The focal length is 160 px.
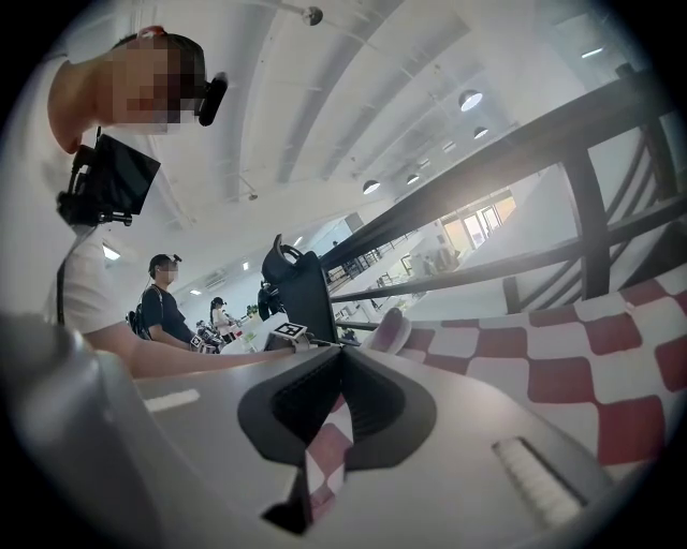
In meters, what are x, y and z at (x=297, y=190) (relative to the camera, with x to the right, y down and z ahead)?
(-1.381, -2.412, 4.442)

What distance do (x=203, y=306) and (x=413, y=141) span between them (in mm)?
8629

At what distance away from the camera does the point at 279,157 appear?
328.3cm

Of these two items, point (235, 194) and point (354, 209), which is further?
point (354, 209)

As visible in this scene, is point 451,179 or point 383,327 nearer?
point 451,179

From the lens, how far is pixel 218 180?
278.9 cm

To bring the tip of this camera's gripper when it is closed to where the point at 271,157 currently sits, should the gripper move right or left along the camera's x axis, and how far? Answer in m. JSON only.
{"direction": "left", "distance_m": 1.699}

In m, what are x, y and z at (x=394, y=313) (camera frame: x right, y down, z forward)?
(0.140, 0.119, 0.434)

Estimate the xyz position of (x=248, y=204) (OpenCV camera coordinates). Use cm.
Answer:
(-257.5, -180.2, 381.4)

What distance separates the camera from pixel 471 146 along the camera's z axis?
3598mm

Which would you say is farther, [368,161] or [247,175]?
[368,161]

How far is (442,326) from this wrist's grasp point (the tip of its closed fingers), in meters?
0.336

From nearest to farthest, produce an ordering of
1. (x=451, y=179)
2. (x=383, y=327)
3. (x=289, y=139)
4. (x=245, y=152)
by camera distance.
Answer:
(x=451, y=179) < (x=383, y=327) < (x=245, y=152) < (x=289, y=139)

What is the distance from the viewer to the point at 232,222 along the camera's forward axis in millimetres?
3631

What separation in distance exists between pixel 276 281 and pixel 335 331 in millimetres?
454

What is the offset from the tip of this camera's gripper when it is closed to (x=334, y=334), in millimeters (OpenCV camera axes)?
(-30, 181, 472)

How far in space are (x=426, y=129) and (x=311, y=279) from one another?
6215 mm

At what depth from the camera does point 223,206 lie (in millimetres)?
3498

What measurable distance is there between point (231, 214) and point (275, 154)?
1888mm

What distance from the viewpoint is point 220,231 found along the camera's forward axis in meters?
3.487

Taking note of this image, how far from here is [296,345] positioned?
319 millimetres

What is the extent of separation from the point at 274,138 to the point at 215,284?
433.8cm

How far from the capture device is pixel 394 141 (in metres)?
4.136

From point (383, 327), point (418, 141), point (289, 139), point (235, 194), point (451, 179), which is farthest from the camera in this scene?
point (418, 141)

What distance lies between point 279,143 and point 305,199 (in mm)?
1822

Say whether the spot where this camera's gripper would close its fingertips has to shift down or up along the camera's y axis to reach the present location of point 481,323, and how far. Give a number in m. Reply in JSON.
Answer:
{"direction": "down", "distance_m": 0.054}

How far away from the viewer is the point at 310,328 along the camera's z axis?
0.692 m
